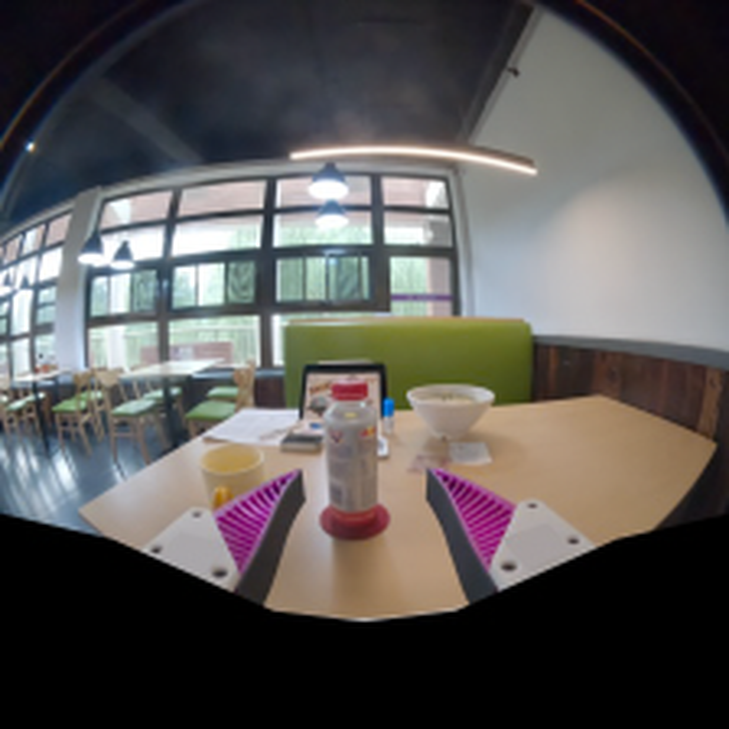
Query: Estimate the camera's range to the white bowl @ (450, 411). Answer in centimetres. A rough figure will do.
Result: 50 centimetres.
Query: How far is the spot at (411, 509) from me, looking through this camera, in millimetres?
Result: 336 millimetres.
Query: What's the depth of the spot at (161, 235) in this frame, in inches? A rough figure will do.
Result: 97 inches.
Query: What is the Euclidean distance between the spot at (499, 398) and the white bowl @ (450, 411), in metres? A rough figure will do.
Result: 0.95 metres.
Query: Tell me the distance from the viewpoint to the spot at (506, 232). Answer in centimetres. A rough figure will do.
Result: 186 centimetres.
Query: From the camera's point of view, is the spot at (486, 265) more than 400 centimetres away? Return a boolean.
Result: False
